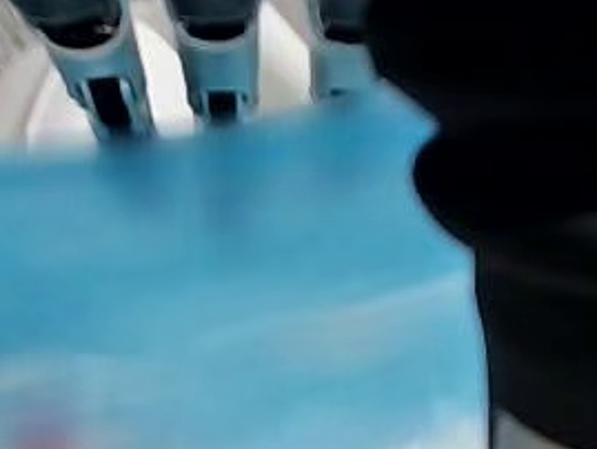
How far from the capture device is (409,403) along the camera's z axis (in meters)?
0.11

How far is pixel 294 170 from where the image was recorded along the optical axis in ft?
0.34

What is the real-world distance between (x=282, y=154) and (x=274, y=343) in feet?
0.10

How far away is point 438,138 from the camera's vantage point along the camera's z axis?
0.206ft

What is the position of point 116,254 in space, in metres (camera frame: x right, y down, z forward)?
(-0.029, 0.005, 0.108)

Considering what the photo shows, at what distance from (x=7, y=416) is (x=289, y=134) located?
0.230ft

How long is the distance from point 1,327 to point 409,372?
7.1 cm

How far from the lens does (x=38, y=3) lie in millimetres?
103

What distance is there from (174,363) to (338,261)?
0.03m

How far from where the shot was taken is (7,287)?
0.380 feet

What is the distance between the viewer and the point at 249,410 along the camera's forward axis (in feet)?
0.33

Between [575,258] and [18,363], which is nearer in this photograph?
[575,258]

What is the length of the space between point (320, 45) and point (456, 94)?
7.0cm

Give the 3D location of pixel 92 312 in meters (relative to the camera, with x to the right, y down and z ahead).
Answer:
(-0.035, 0.015, 0.113)

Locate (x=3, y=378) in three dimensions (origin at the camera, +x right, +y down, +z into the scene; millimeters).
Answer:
(-52, 27, 116)

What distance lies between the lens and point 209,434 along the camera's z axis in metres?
0.10

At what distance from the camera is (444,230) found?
2.54 inches

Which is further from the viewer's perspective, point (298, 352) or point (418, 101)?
point (298, 352)

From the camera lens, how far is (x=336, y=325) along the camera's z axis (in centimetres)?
10.4
